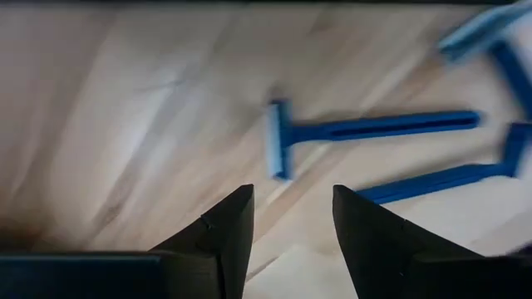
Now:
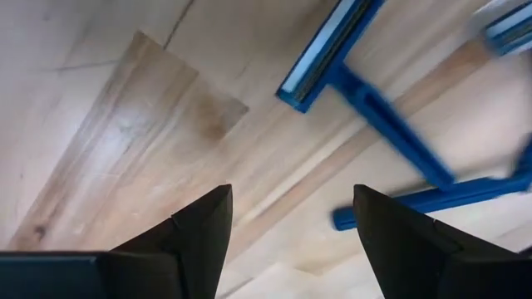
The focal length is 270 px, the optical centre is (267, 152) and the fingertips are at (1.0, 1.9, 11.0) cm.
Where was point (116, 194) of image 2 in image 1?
[170, 180]
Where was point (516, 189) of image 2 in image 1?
[501, 173]
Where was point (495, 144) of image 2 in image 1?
[475, 136]
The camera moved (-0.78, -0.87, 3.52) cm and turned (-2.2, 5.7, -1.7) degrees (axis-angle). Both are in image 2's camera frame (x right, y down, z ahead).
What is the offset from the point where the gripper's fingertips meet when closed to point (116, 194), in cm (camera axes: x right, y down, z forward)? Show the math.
Same point in image 1: (170, 180)
Lens distortion: small
With the camera's turn undone = (170, 180) rotated by (2.2, -5.7, 1.7) degrees = (138, 167)
Parallax in y = 167 - 194 = -27 px
Pixels from centre = 167 - 152 = 15 px
Depth = (focal length * move down - pixels from centre * move ahead) / parallax = (270 * (-0.87) - 15 * 3.52) / (-27) = (-234.9 - 52.8) / (-27) = -287.7 / (-27) = 10.7 cm
Right of the camera = (x - centre x) * depth / focal length = (116 - 267) * 10.7 / 270 = -6.0 cm
Down from the camera = (y - centre y) * depth / focal length = (194 - 152) * 10.7 / 270 = 1.7 cm
Offset = (right, down, depth) - fingertips = (-6.0, 1.7, 10.7) - (1.0, 1.9, 11.0) = (-7.0, -0.2, -0.3) cm
Between the fingers? no
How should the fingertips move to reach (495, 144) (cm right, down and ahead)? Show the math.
Same point in image 1: (475, 136)
Lens distortion: small
With the camera's turn undone = (475, 136) rotated by (2.2, -5.7, 1.7) degrees = (436, 132)
Parallax in x = 436 - 495 = -59 px
Pixels from centre = 436 - 267 = 169 px
Depth = (focal length * move right - pixels from centre * move ahead) / parallax = (270 * (-0.78) - 169 * 3.52) / (-59) = (-210.6 - 594.88) / (-59) = -805.48 / (-59) = 13.7 cm
Right of the camera = (x - centre x) * depth / focal length = (495 - 267) * 13.7 / 270 = 11.6 cm
Down from the camera = (y - centre y) * depth / focal length = (144 - 152) * 13.7 / 270 = -0.4 cm
Offset = (right, down, depth) - fingertips = (11.6, -0.4, 13.7) - (1.0, 1.9, 11.0) = (10.6, -2.3, 2.7) cm
Between the fingers? no
